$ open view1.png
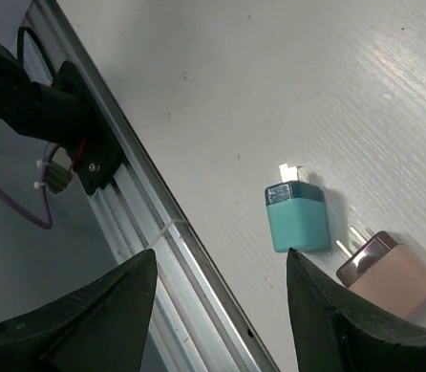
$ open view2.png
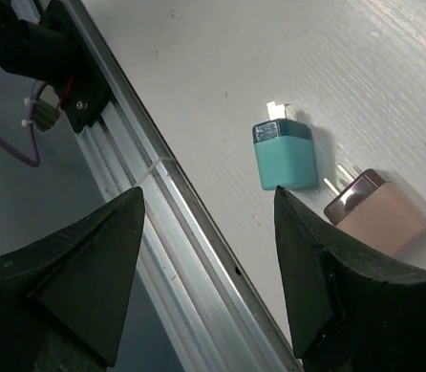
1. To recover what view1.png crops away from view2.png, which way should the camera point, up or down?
Down
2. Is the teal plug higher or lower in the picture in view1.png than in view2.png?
Lower
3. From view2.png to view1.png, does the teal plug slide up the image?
No
